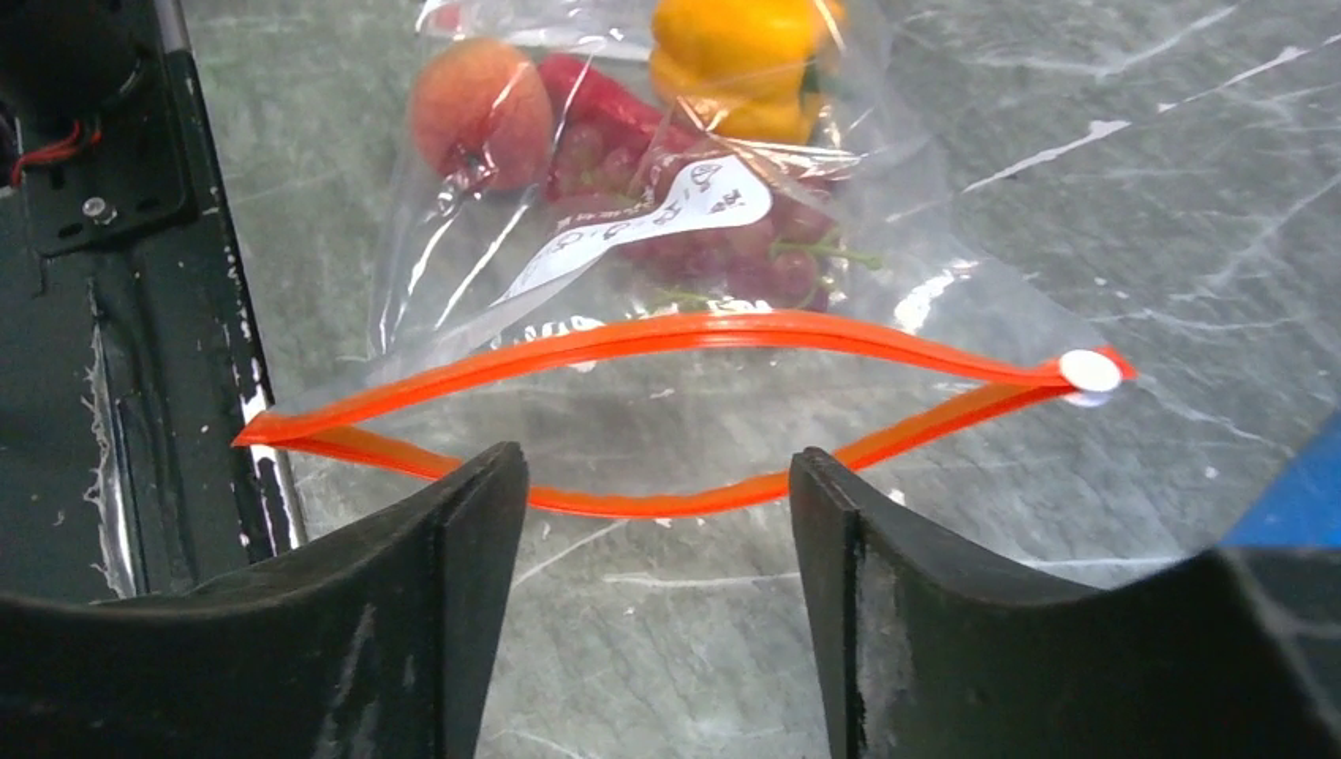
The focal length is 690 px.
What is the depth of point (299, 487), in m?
0.28
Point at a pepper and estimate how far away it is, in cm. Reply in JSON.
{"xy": [742, 59], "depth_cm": 28.1}
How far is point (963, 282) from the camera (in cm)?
31.3
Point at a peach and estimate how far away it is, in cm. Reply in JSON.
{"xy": [481, 114], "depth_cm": 28.7}
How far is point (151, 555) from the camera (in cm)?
26.7
